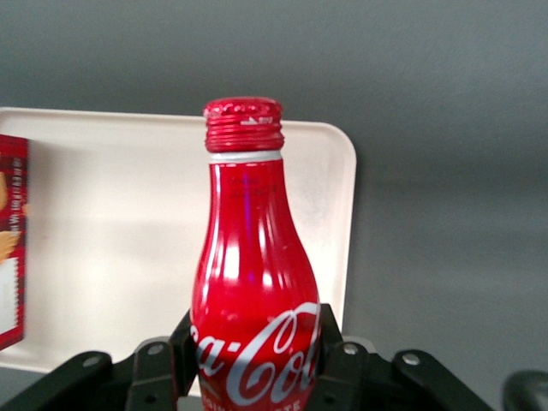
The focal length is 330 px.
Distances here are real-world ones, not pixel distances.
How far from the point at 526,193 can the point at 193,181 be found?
1.024ft

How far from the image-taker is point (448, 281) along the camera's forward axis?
30.7cm

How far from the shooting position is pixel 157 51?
33.1 centimetres

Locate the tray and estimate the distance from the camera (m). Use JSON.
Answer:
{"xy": [129, 258], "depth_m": 0.339}

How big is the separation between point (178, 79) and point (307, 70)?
0.13 metres

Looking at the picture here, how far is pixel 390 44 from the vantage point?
0.31m

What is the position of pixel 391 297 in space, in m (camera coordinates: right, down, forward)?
(0.108, 0.087, 0.313)

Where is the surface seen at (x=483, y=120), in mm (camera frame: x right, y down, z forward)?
(189, -79, 300)

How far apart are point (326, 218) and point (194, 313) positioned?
0.22 m

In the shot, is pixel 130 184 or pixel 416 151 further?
pixel 130 184

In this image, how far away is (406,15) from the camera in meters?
0.30

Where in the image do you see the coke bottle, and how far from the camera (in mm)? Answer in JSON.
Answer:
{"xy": [254, 283], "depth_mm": 105}

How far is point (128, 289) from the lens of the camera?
340mm

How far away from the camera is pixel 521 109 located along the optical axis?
0.973 ft

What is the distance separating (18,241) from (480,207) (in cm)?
46.4

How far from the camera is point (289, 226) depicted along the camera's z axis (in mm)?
114

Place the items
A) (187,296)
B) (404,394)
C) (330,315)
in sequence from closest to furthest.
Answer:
(404,394) < (330,315) < (187,296)

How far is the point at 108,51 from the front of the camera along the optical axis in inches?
13.24
